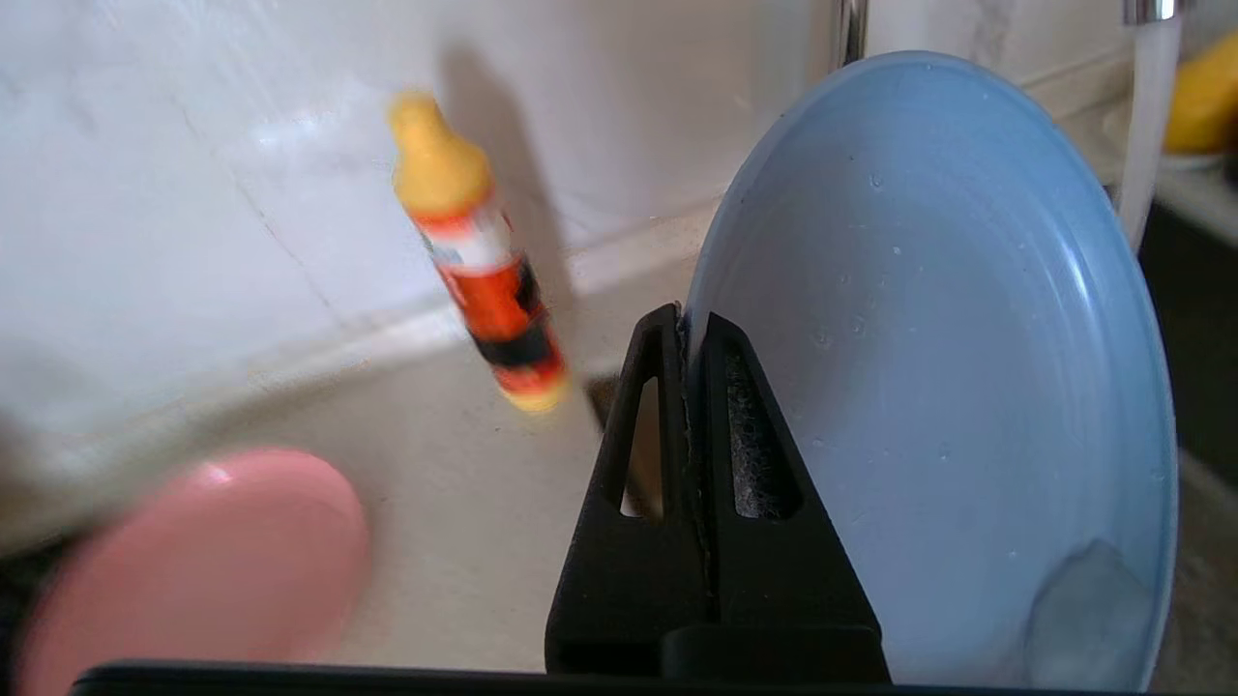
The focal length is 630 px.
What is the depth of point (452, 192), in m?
0.374
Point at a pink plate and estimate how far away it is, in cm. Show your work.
Pixel: (192, 561)
Edge pixels: (48, 590), (368, 538)
Size in pixels = √((368 - 48)² + (590 - 538)²) = 324 px
True size ≈ 21.2 cm
Distance = focal length · true size / size in pixels = 630 · 21.2 / 324 = 41.2 cm
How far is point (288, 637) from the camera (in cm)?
39.3
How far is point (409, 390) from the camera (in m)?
0.542
